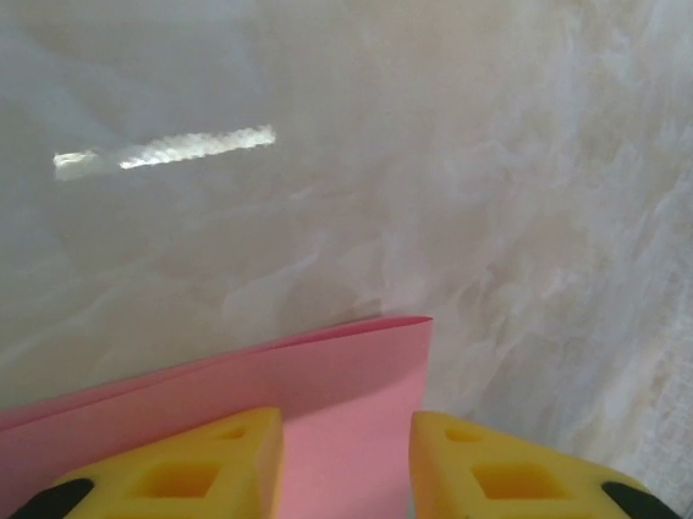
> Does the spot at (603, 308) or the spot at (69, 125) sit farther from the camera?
When the spot at (603, 308) and the spot at (69, 125) are compared by camera distance, the farther is the spot at (603, 308).
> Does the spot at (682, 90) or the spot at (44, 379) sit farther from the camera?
When the spot at (682, 90) and the spot at (44, 379) are compared by camera distance, the farther is the spot at (682, 90).
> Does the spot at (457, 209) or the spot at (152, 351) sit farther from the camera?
When the spot at (457, 209) and the spot at (152, 351) are compared by camera distance, the farther is the spot at (457, 209).
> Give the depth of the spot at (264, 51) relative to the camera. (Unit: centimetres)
The range from the camera to the spot at (264, 51) is 8 centimetres.
